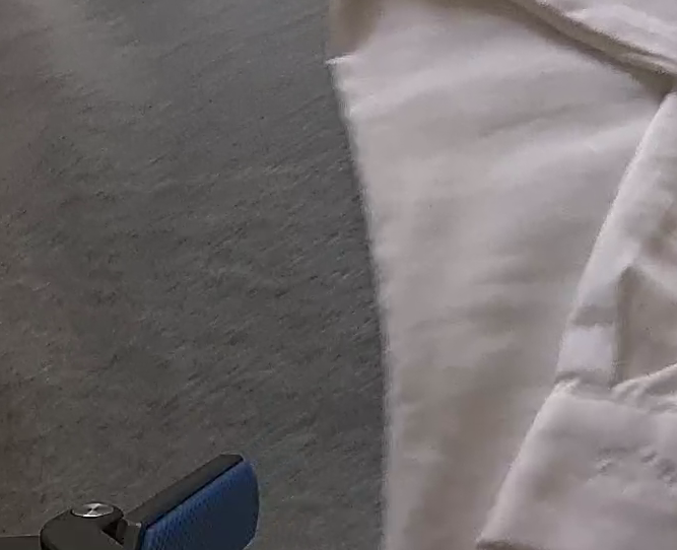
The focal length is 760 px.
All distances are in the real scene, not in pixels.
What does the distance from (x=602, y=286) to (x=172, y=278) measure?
0.414 ft

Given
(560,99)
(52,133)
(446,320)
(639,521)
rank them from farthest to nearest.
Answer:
(52,133) > (560,99) > (446,320) > (639,521)

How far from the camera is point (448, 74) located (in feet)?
0.782

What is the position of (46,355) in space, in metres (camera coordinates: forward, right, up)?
(0.226, -0.093, -0.024)

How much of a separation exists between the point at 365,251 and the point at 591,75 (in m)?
0.093

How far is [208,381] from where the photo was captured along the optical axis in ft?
0.690

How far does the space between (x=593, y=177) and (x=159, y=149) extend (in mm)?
144

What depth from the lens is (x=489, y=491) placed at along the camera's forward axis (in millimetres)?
175

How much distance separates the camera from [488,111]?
228 mm

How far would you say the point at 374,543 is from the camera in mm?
179

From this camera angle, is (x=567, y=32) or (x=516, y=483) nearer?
(x=516, y=483)

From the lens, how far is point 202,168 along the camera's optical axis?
24.8cm

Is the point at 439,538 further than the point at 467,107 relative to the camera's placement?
No

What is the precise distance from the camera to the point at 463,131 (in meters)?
0.225

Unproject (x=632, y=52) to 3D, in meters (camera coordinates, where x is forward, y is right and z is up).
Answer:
(0.226, 0.093, 0.073)

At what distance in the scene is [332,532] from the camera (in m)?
0.182

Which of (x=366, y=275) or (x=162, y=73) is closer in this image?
(x=366, y=275)

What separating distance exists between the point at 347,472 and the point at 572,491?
2.23 inches

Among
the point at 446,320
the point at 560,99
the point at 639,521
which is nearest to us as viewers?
the point at 639,521

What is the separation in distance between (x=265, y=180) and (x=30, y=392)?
0.099 metres

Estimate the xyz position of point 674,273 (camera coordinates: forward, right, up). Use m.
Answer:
(0.187, 0.088, 0.001)

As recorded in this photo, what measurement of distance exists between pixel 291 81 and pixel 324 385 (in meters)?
0.112

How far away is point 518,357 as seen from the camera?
0.188 m
